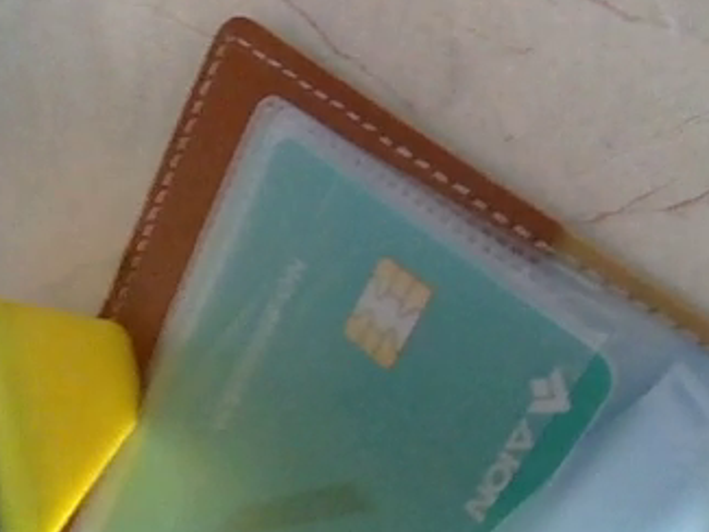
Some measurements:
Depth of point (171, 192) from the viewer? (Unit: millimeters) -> 132 mm, roughly.
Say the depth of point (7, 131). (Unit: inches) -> 6.0 in, roughly.
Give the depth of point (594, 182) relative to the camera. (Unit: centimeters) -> That's 10.4 cm.
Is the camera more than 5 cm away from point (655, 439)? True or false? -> true
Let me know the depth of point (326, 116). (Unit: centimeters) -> The camera is 11.8 cm from point (326, 116).
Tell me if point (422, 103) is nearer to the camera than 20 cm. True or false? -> true
